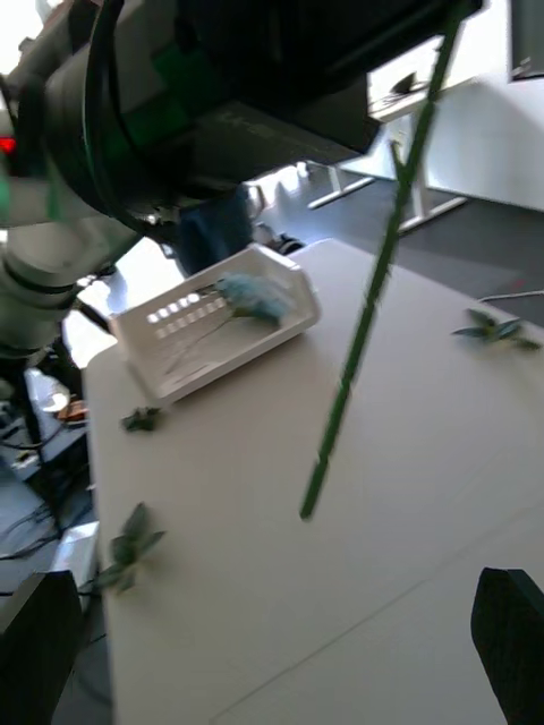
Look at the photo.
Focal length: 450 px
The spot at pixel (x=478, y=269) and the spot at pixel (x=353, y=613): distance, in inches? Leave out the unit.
85.2
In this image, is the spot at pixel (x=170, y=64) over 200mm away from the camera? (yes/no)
No.
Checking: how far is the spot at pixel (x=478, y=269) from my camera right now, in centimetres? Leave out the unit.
223.2
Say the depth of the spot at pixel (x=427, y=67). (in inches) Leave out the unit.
103.6
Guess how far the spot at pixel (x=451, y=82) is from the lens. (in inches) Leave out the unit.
97.1
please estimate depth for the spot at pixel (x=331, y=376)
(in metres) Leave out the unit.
0.751
